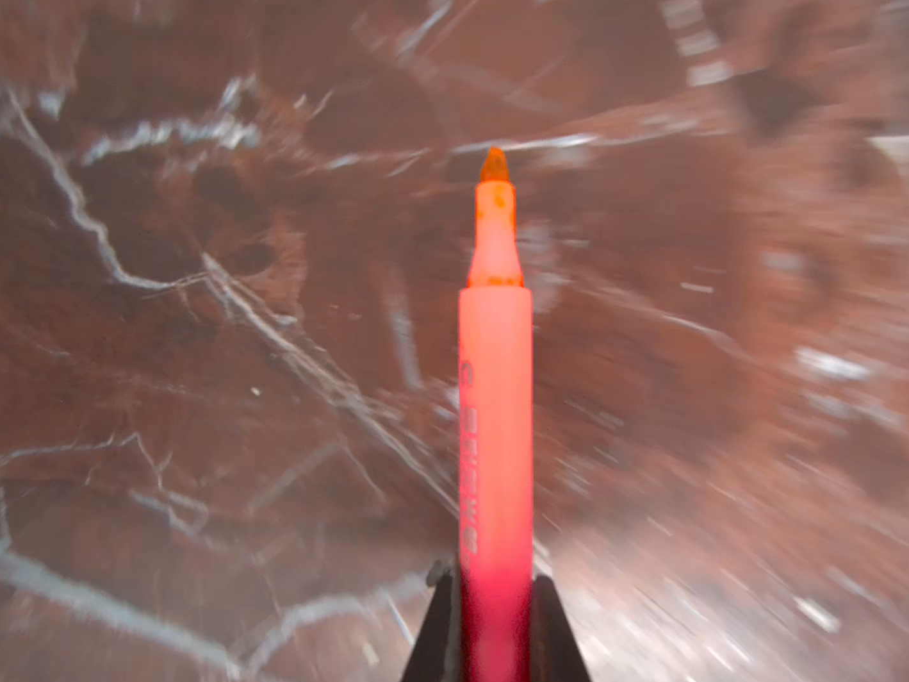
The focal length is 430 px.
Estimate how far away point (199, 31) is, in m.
0.135
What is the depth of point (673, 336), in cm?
13.4
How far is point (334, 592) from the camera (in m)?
0.133
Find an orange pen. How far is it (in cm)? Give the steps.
Location: (494, 300)
Edge pixels: (460, 445), (532, 445)
Size in the image = 532 - 460 = 72 px
True size ≈ 1.4 cm
Distance from the camera = focal length · true size / size in the image = 430 · 1.4 / 72 = 8.4 cm
